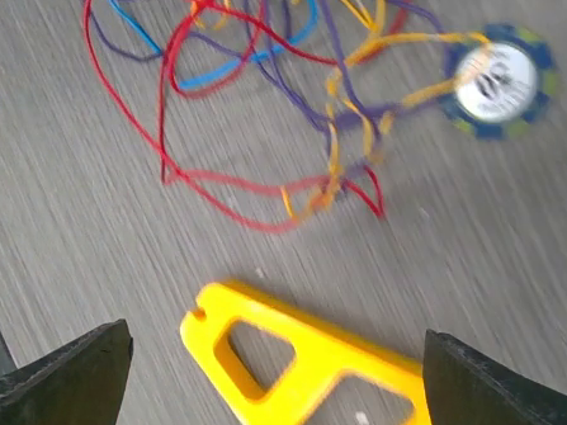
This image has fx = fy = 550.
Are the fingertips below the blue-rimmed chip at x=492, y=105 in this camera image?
yes
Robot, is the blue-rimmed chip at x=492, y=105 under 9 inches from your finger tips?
yes
